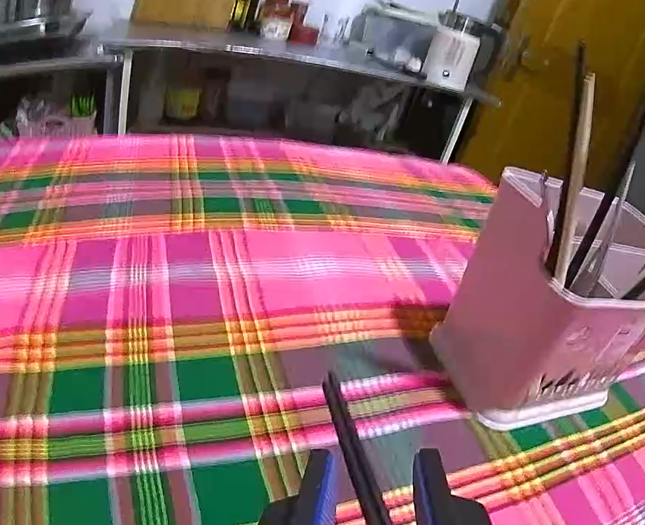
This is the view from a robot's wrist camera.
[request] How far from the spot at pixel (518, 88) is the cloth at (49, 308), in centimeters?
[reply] About 159.2 cm.
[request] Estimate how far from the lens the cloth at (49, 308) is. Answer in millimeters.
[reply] About 271 mm.
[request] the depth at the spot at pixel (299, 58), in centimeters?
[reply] About 113.3 cm.
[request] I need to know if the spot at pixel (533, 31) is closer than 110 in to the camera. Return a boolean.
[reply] True
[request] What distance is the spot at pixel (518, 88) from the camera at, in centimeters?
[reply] About 143.8 cm.
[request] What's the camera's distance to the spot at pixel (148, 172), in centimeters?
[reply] About 45.6 cm.
